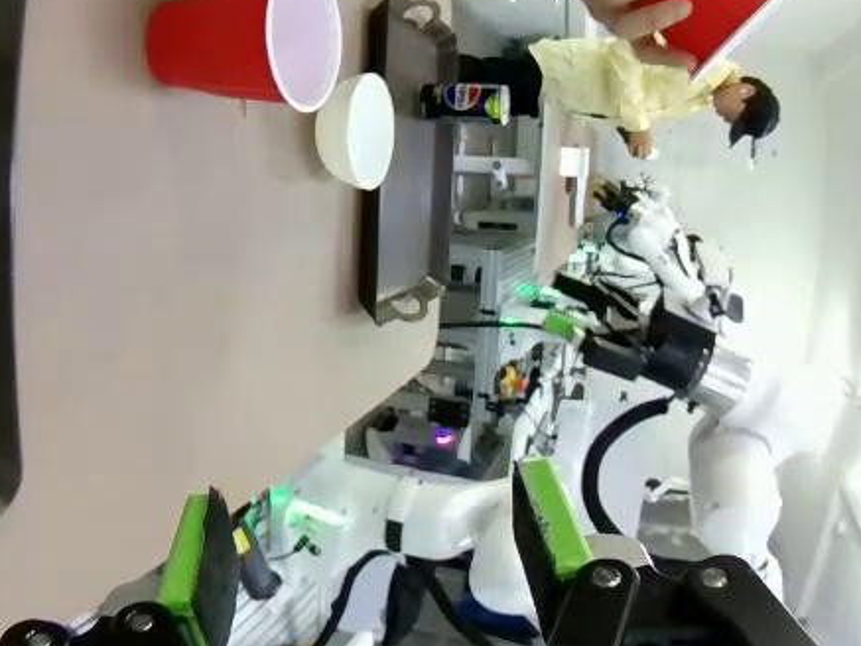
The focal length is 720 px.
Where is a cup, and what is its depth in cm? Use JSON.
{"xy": [255, 36], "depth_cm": 40.0}
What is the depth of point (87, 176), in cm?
42.0
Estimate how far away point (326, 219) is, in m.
0.728
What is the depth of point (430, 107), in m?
0.934
